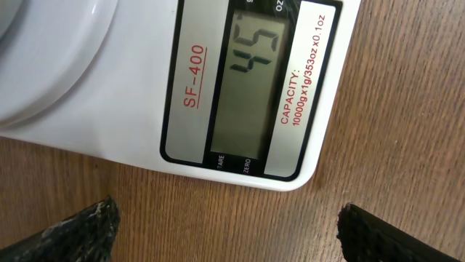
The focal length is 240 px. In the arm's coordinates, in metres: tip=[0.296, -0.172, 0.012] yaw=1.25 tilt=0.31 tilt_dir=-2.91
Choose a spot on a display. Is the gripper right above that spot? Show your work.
Display: pixel (259, 30)
Spot straight below the gripper: (238, 192)
Gap right in the picture ≈ 0.009 m
Gap up in the picture ≈ 0.071 m
Picture right, in the arm's axes = (cos(yaw), sin(yaw)) = (cos(1.25), sin(1.25)) = (0.315, 0.949)
Picture up, in the arm's axes = (-sin(yaw), cos(yaw)) = (-0.949, 0.315)
Move = gap right × picture right + gap up × picture up = 0.009 × (0.315, 0.949) + 0.071 × (-0.949, 0.315) = (-0.065, 0.031) m
Target = tip + move = (0.296, -0.172) + (-0.065, 0.031) = (0.231, -0.141) m
Length of the move = √((-0.065)² + 0.031²) = 0.072 m
Lined up (within 0.02 m)? 0.072 ≥ 0.02, so no
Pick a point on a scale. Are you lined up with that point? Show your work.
Scale: pixel (182, 87)
Spot straight below the gripper: (238, 192)
Gap right in the picture ≈ -0.019 m
Gap up in the picture ≈ 0.050 m
Picture right, in the arm's axes = (cos(yaw), sin(yaw)) = (cos(1.25), sin(1.25)) = (0.315, 0.949)
Picture up, in the arm's axes = (-sin(yaw), cos(yaw)) = (-0.949, 0.315)
Move = gap right × picture right + gap up × picture up = -0.019 × (0.315, 0.949) + 0.050 × (-0.949, 0.315) = (-0.053, -0.002) m
Target = tip + move = (0.296, -0.172) + (-0.053, -0.002) = (0.243, -0.174) m
Length of the move = √((-0.053)² + (-0.002)²) = 0.053 m
Lined up (within 0.02 m)? 0.053 ≥ 0.02, so no
